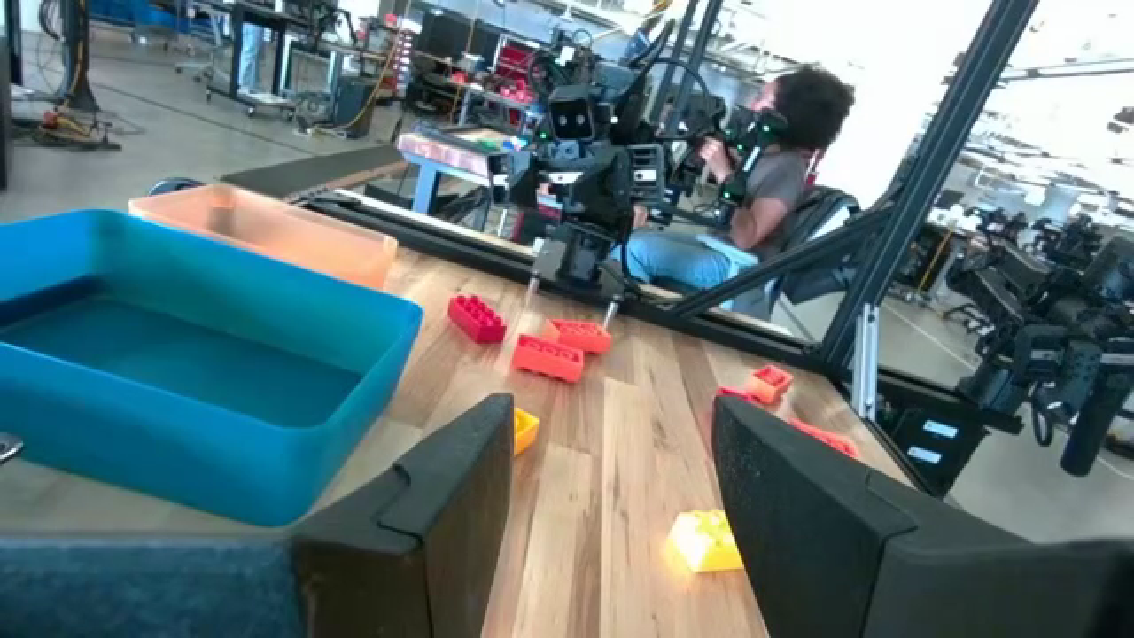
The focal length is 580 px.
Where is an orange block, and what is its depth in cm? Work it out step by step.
Location: (580, 335)
Opposite edges: (546, 323), (611, 344)
Apparent span = sqrt((611 - 546)^2 + (344 - 323)^2) = 68 px
True span ≈ 7.2 cm
Distance from the camera = focal length * true span / apparent span = 580 * 7.2 / 68 = 61.4 cm
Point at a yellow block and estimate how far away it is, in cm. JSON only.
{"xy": [702, 539], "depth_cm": 35.5}
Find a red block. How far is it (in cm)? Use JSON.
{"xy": [470, 312], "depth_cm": 57.8}
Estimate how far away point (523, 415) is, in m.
0.417
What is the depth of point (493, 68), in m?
4.292
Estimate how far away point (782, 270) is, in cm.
76.2
